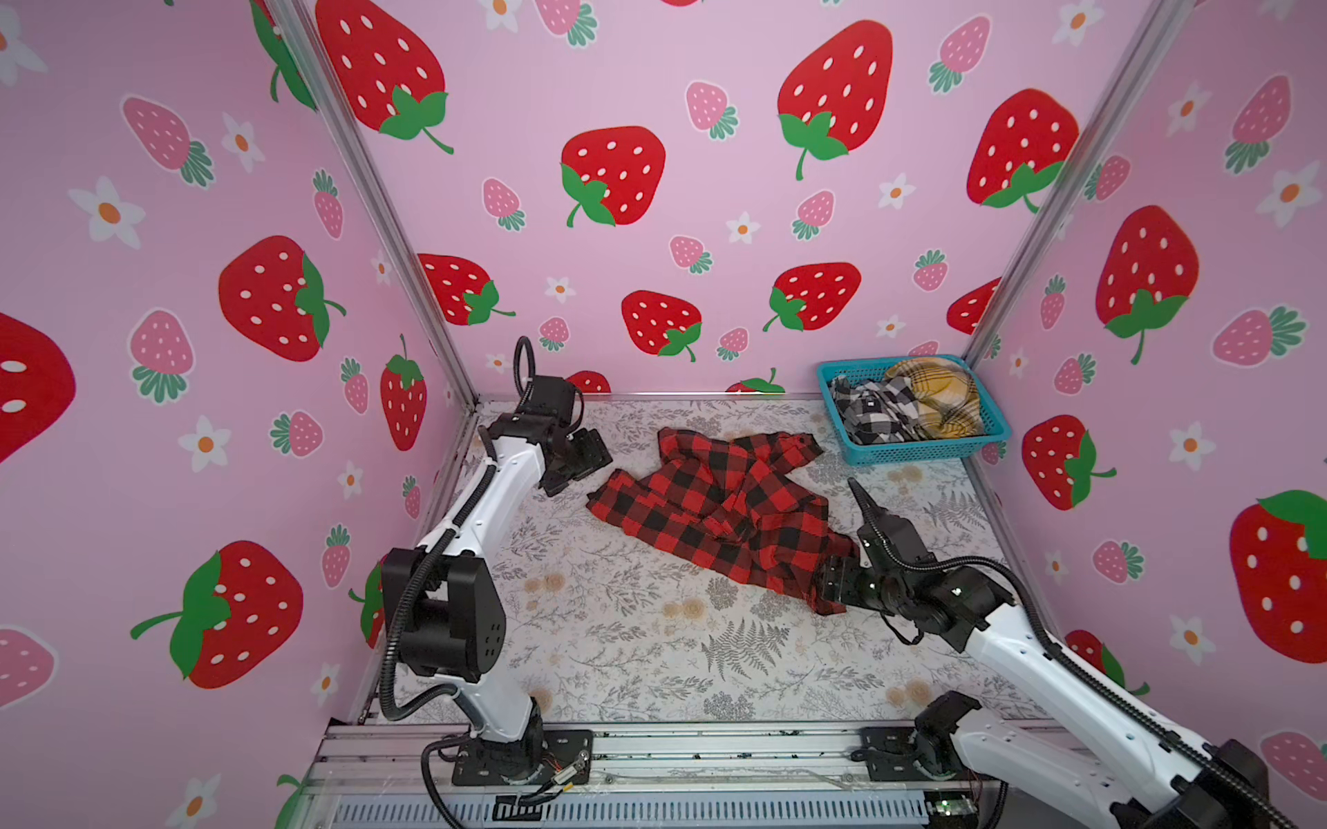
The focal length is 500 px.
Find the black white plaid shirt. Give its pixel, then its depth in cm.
(873, 412), 106.6 cm
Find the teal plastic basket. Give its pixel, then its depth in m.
(892, 409), 1.083 m
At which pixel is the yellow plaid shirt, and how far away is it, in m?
(950, 403), 1.091 m
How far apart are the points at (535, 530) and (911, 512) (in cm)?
76.1
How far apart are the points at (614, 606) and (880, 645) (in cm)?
46.6
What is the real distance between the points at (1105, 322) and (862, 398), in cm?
42.3
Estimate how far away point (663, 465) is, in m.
1.081
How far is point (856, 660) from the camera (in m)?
0.847
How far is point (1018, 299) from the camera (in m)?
1.027
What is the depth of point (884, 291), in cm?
105.8
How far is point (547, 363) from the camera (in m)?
1.193
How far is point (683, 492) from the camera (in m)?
1.023
